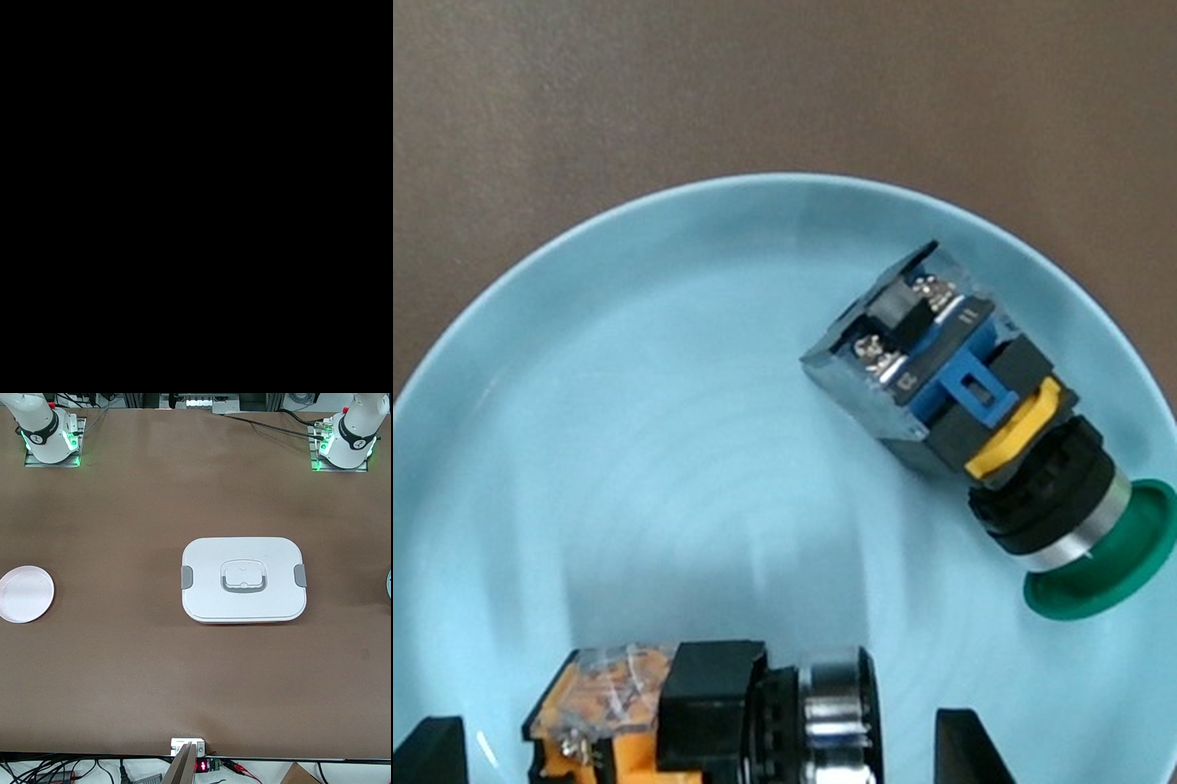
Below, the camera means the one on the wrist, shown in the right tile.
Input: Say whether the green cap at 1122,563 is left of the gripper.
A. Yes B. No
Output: B
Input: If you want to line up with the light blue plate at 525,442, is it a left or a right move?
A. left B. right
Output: A
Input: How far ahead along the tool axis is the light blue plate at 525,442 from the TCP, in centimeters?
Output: 1.7cm
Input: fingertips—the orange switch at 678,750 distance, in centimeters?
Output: 2.0cm
